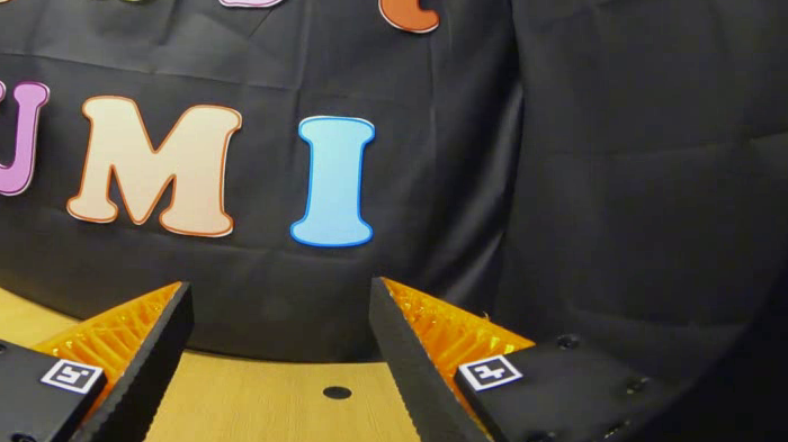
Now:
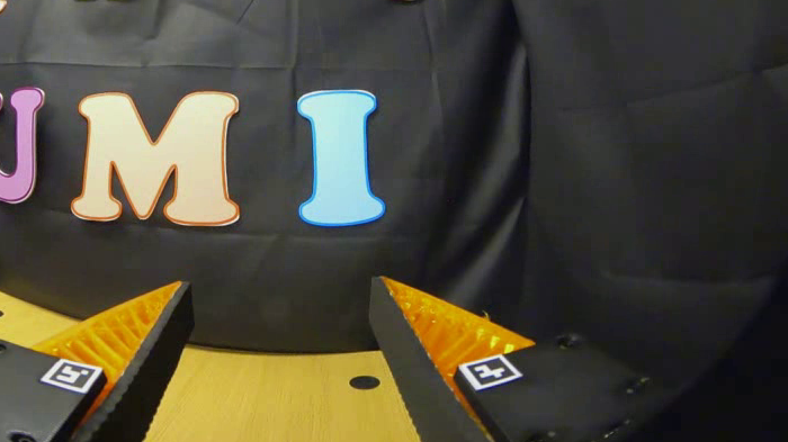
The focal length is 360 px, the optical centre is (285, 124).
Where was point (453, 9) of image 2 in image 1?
[458, 45]
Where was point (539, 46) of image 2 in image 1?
[537, 90]
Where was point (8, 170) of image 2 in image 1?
[5, 162]
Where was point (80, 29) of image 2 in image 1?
[90, 27]
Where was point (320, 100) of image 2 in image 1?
[321, 125]
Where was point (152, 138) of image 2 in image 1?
[154, 146]
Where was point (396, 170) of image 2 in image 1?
[387, 198]
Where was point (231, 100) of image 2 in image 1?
[234, 116]
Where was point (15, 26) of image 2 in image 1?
[24, 16]
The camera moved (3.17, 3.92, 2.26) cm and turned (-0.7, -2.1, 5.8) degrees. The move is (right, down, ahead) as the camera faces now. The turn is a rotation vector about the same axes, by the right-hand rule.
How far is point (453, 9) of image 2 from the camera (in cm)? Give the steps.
Match in image 1: (458, 45)
Lens distortion: too large to triangulate
Depth ~ 79.9 cm
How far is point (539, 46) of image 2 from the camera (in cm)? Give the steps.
Match in image 1: (537, 90)
Lens distortion: too large to triangulate
Depth ~ 71.5 cm
